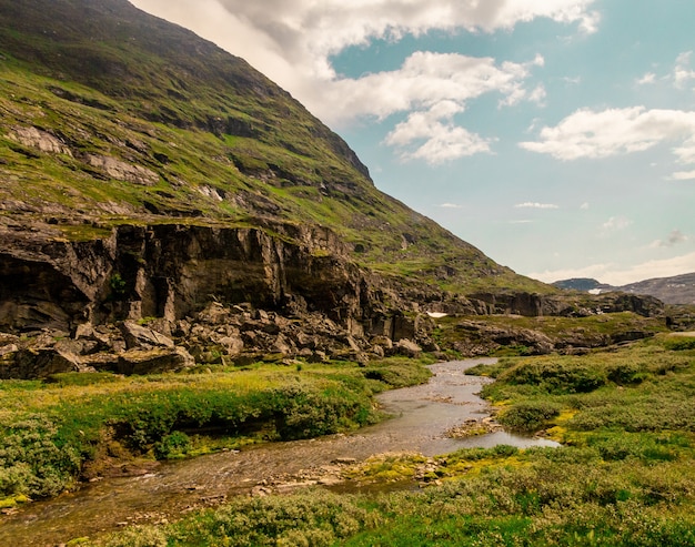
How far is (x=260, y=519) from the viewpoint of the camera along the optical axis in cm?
1413

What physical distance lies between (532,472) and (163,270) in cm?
7436

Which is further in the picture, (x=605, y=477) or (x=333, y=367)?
(x=333, y=367)

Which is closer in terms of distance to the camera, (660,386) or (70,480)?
(70,480)

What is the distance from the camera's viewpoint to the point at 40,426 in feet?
71.1

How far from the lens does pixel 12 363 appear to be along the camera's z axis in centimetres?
4003

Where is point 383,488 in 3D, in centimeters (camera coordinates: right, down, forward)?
(170, 1015, 1883)

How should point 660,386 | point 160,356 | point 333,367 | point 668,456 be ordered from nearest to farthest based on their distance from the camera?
point 668,456 < point 660,386 < point 160,356 < point 333,367

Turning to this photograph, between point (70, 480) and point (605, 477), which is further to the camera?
point (70, 480)

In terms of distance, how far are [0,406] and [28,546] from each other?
1422cm

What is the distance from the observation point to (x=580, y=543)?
10.4 m

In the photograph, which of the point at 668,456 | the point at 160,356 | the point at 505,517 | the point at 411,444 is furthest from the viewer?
the point at 160,356

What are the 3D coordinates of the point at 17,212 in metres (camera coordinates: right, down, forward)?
(-61.07, -11.29, 73.88)

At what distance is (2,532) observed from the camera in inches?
601

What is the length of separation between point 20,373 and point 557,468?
4670 cm

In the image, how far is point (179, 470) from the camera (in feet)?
73.0

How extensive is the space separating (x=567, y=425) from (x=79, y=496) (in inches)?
1166

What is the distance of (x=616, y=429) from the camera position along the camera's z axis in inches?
949

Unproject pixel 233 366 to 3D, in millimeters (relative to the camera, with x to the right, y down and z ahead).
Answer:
(-14811, 12138, 52000)

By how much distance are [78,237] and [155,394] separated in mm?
51566

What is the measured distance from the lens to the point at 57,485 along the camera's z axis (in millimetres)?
19391

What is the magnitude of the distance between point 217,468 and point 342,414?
1292 cm

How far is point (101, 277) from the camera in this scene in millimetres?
68375
